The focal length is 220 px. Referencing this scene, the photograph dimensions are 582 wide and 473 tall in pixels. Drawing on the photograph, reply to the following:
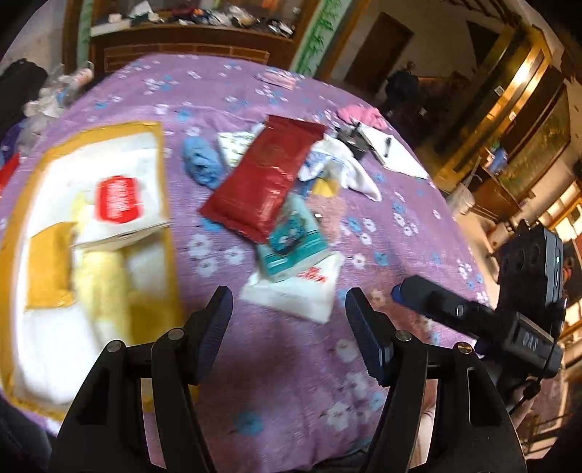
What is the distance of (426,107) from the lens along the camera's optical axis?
2.541 m

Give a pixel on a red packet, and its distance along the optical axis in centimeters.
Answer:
(262, 181), 21.7 centimeters

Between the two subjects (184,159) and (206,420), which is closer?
(206,420)

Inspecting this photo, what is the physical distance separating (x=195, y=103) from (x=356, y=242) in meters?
0.370

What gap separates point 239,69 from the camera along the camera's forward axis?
19.34 inches

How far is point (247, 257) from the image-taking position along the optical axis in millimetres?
211

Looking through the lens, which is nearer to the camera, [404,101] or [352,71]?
[404,101]

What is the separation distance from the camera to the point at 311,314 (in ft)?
0.639

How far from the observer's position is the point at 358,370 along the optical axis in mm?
176

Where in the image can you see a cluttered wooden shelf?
[189, 32]

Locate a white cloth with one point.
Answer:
[346, 163]

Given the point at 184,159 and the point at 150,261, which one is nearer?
the point at 150,261

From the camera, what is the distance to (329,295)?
0.184 meters

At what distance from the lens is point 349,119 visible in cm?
49.9

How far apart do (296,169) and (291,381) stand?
0.674ft

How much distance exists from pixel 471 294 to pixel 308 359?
0.357m

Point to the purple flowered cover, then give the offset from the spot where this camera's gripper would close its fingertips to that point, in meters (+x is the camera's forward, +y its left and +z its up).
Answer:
(291, 381), offset (0.025, -0.002, -0.081)

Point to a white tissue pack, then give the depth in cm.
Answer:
(301, 291), 18.2 cm

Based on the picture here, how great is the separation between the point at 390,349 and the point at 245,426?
0.437ft

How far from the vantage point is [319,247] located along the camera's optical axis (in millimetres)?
175

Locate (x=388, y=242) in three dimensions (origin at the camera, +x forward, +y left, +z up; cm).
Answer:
(29.4, -14.1, -0.6)

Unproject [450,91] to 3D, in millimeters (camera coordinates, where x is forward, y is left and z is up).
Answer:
(2160, -2435, 2206)

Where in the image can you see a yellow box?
[91,237]
